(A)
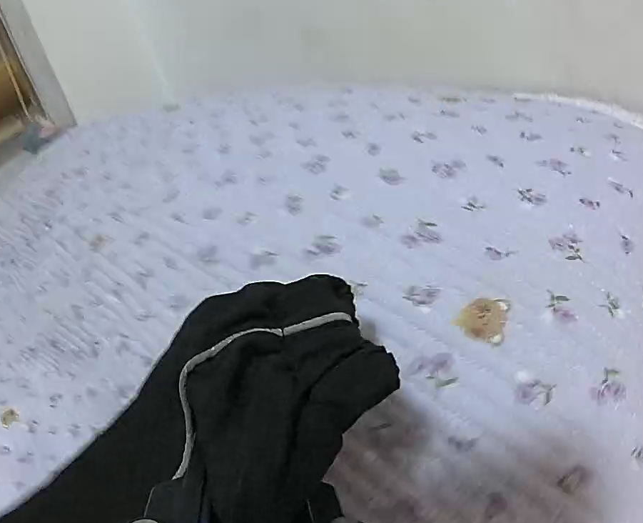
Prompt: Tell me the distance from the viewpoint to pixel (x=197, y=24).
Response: 0.676 metres

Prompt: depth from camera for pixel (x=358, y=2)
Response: 0.506 metres

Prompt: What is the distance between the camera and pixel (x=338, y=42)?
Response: 0.564 metres

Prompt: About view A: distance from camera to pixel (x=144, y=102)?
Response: 0.802 metres

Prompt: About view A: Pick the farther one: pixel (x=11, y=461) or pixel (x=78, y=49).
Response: Pixel (x=78, y=49)

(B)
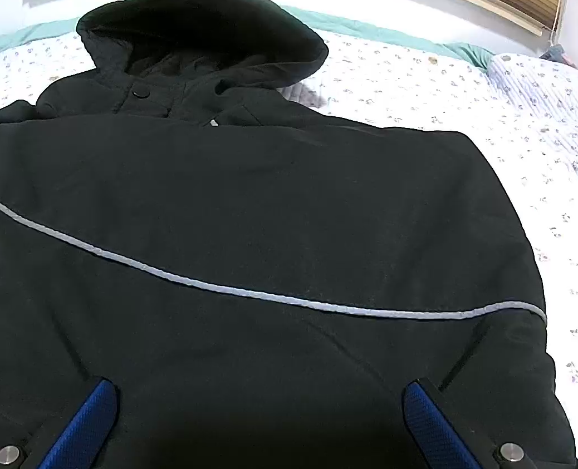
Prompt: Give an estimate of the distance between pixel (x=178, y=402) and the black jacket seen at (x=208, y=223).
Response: 0.080 metres

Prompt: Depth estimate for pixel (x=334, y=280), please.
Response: 0.142 metres

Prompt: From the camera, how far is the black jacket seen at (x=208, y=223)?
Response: 0.153 metres

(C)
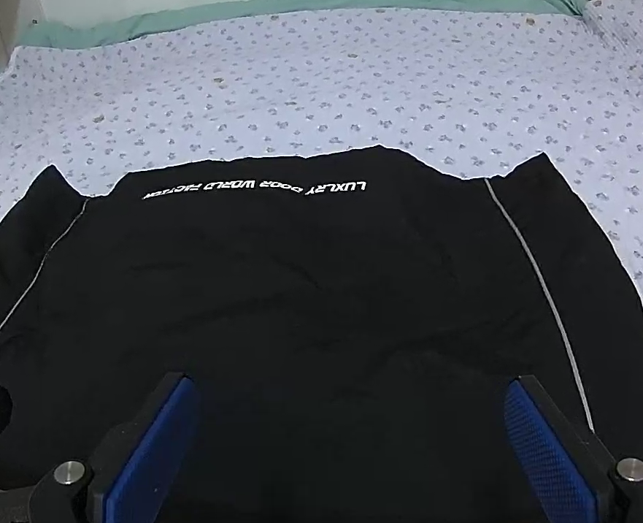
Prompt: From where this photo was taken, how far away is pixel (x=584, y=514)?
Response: 0.062 metres

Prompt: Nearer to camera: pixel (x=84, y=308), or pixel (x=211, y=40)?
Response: Pixel (x=84, y=308)

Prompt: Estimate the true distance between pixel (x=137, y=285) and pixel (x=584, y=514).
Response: 0.314 metres

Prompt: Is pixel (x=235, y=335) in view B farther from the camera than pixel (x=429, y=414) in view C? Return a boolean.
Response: False

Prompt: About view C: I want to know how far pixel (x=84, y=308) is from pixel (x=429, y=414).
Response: 0.249 metres

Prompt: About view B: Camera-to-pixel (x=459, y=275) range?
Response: 0.148 metres

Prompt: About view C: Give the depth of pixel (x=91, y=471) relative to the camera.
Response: 0.074 metres

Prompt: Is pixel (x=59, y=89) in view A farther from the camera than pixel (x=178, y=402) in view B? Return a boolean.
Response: True

